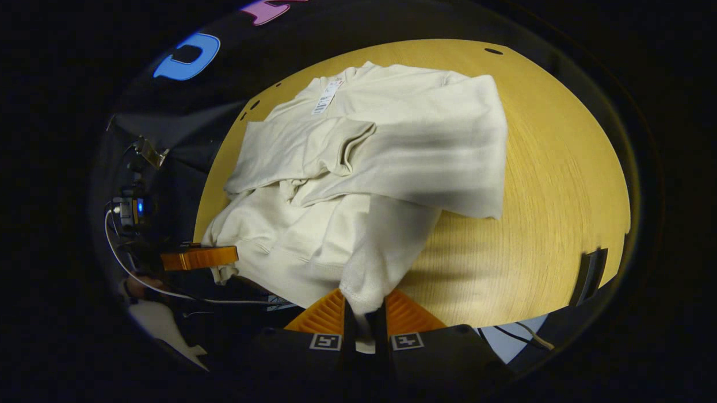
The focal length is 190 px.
1. How far from the surface at (353,233) is the surface at (294,156)? Answer in meters.
~0.156 metres
2. Determine whether the surface at (256,190) is positioned farther from the camera than the surface at (432,98). Yes or no?
Yes.
3. Let me know the depth of the surface at (399,106). Answer in meters.
0.222 metres or so.
4. Estimate depth: the surface at (395,217). Answer in meters.
0.163 metres.
5. Does the surface at (294,156) lie beyond 0.4 metres of the camera? Yes or no?
No.
6. I'd like to know the distance between the surface at (373,226) and the surface at (256,190). Answer in meters.
They're about 0.232 metres apart.
